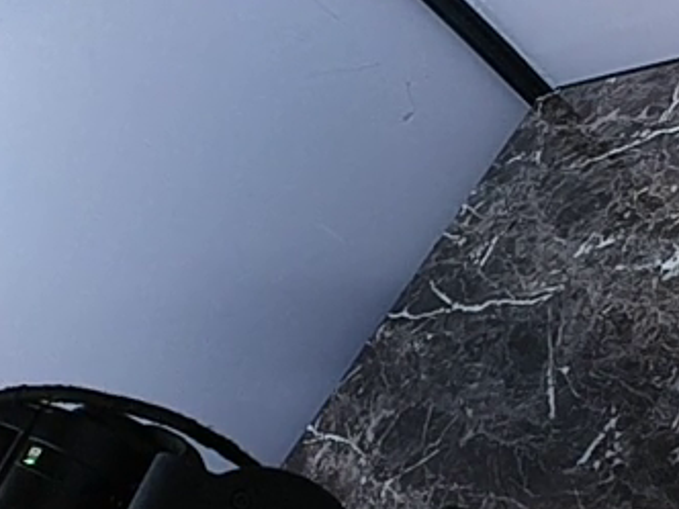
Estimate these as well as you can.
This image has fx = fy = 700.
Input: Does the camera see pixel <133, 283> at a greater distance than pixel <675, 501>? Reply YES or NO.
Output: YES
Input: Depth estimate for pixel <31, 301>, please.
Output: 740 mm
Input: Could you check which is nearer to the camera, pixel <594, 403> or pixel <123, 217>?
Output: pixel <594, 403>
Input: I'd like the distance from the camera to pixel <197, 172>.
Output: 795 mm
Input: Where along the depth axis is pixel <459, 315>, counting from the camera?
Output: 679 mm
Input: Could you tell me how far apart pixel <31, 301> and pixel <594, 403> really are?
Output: 598 mm
